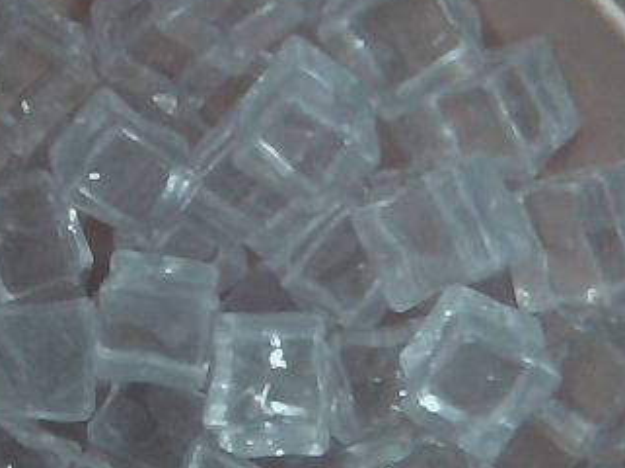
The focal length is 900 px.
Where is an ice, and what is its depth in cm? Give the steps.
Position in the image: (185, 342)
Endpoints: (147, 381), (162, 255)
Size in the image = sqrt((162 - 147)**2 + (381 - 255)**2) = 127 px
Actual size ~ 2.6 cm
Distance = focal length * actual size / size in the image = 900 * 2.6 / 127 = 18.4 cm
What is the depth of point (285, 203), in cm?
18.4
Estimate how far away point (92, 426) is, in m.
0.183
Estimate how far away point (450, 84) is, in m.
0.181
